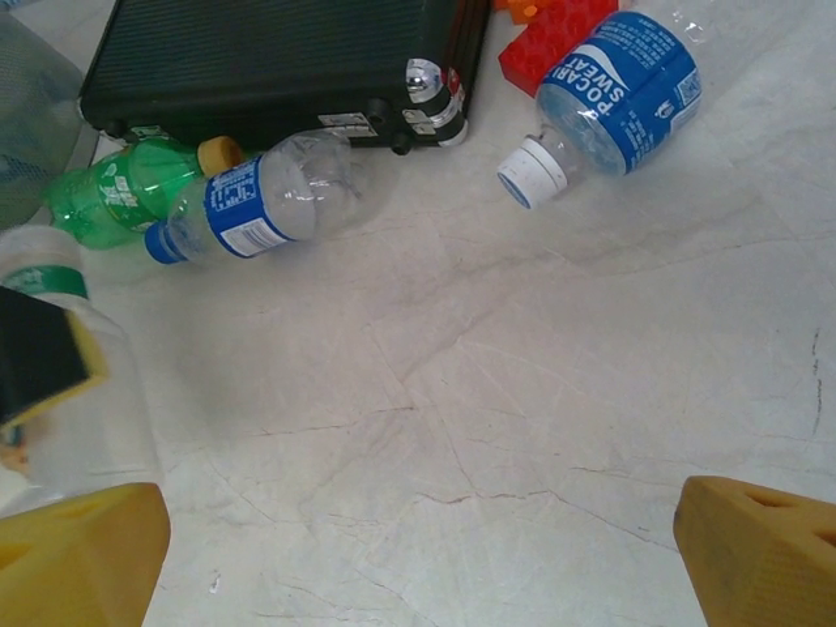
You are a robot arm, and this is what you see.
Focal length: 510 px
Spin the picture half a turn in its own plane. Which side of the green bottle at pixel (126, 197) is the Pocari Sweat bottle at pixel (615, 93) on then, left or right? left
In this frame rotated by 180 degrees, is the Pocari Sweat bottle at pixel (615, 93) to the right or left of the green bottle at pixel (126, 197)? left
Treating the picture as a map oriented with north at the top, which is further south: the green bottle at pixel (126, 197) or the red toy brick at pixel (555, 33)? the green bottle
